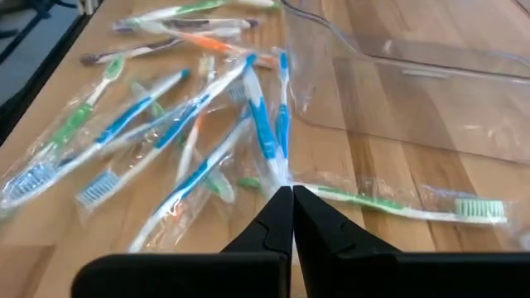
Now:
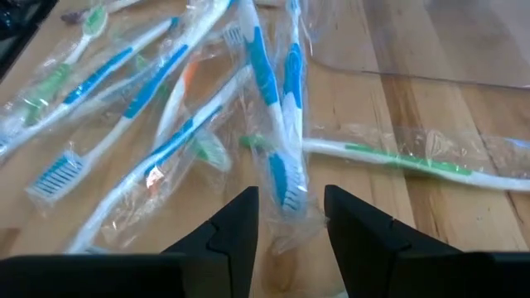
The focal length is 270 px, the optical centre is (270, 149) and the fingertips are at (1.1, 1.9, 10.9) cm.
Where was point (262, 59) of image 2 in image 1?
[265, 123]
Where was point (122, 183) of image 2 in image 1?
[159, 210]
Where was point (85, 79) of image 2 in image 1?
[113, 122]
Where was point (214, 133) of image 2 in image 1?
[222, 173]
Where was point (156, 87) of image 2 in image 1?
[174, 134]
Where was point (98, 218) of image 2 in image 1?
[144, 235]
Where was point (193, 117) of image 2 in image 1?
[207, 161]
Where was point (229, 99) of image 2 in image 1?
[233, 147]
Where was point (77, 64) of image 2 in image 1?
[98, 105]
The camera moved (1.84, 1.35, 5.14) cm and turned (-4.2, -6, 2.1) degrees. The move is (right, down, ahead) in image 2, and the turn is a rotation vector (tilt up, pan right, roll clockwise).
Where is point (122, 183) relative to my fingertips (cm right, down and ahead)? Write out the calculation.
Same point in image 1: (159, 210)
Lens distortion: small
Corrected for the turn = (159, 210) rotated by (4.2, 6, -2.1) degrees = (194, 191)
Parallax in x = 194 − 122 = 72 px
Pixels from centre = 194 − 270 = -76 px
Depth = (focal length × move right − pixels from centre × move ahead) ÷ parallax = (270 × 1.84 − (-76) × 5.14) ÷ 72 = (496.8 − (-390.64)) ÷ 72 = 887.44 ÷ 72 = 12.3 cm
Right of the camera = (x − centre x) × depth ÷ focal length = (122 − 270) × 12.3 ÷ 270 = -6.7 cm
Down from the camera = (y − centre y) × depth ÷ focal length = (183 − 149) × 12.3 ÷ 270 = 1.5 cm
From the fingertips = (right, down, depth) − fingertips = (-6.7, 1.5, 12.3) − (1.1, 1.9, 10.9) = (-7.8, -0.4, 1.4) cm
Would closing now pinch that exact spot? no
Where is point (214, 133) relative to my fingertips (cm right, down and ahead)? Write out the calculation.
Same point in image 1: (222, 173)
Lens distortion: small
Corrected for the turn = (222, 173) rotated by (4.2, 6, -2.1) degrees = (251, 154)
Parallax in x = 251 − 214 = 37 px
Pixels from centre = 251 − 270 = -19 px
Depth = (focal length × move right − pixels from centre × move ahead) ÷ parallax = (270 × 1.84 − (-19) × 5.14) ÷ 37 = (496.8 − (-97.66)) ÷ 37 = 594.46 ÷ 37 = 16.1 cm
Right of the camera = (x − centre x) × depth ÷ focal length = (214 − 270) × 16.1 ÷ 270 = -3.3 cm
Down from the camera = (y − centre y) × depth ÷ focal length = (133 − 149) × 16.1 ÷ 270 = -1.0 cm
From the fingertips = (right, down, depth) − fingertips = (-3.3, -1.0, 16.1) − (1.1, 1.9, 10.9) = (-4.4, -2.9, 5.2) cm
Would closing now pinch that exact spot? no
